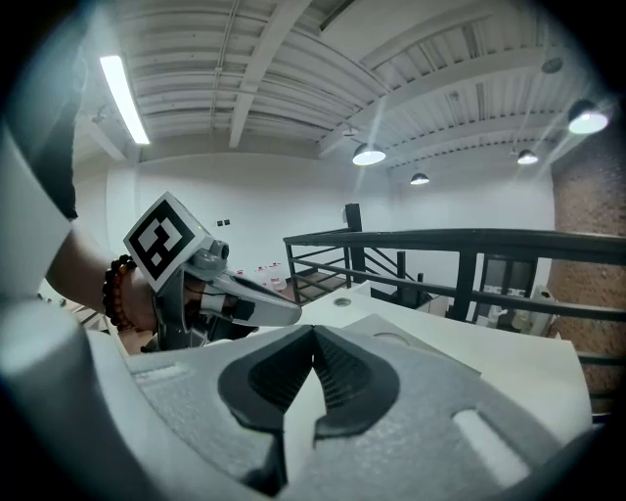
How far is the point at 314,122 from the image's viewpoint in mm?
2231

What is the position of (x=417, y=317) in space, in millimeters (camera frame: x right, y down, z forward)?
(310, 189, 372)

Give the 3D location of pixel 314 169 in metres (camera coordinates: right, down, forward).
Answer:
(0.012, -1.941, 3.108)

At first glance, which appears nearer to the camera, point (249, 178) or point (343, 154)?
point (249, 178)

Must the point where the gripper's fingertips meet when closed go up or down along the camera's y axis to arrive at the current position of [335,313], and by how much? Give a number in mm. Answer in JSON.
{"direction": "down", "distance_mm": 143}

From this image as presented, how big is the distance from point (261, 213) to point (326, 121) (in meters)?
2.15

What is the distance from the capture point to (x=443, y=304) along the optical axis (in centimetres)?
343.5

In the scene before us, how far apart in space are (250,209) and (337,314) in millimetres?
2540

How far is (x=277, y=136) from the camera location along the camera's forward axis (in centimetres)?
249.6

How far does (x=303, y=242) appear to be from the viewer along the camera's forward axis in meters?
1.23

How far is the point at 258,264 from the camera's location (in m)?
2.64

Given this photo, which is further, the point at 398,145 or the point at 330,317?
the point at 398,145

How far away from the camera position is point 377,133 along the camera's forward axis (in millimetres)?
2653

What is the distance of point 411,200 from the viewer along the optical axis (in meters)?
4.70

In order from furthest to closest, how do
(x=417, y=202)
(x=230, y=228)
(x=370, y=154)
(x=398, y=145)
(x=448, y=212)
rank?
1. (x=417, y=202)
2. (x=448, y=212)
3. (x=398, y=145)
4. (x=230, y=228)
5. (x=370, y=154)

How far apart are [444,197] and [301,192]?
469.7 centimetres

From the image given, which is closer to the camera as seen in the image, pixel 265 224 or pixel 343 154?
pixel 265 224

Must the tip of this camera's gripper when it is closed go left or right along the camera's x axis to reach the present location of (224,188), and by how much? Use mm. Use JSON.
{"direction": "left", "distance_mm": 1507}

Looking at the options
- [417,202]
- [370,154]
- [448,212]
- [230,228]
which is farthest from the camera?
[417,202]

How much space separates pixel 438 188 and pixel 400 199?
1449 millimetres

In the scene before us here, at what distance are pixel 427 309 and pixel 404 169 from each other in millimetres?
4843

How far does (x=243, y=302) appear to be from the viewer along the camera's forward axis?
13.4 centimetres

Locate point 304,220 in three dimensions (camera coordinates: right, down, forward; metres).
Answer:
(-0.198, -0.727, 3.106)

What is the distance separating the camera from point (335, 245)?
0.88 m

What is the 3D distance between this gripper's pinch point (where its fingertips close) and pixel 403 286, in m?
0.63

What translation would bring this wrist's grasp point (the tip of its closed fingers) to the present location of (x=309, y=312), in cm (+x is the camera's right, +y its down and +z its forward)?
(-0.8, 15.1, 39.4)

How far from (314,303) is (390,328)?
33.1 centimetres
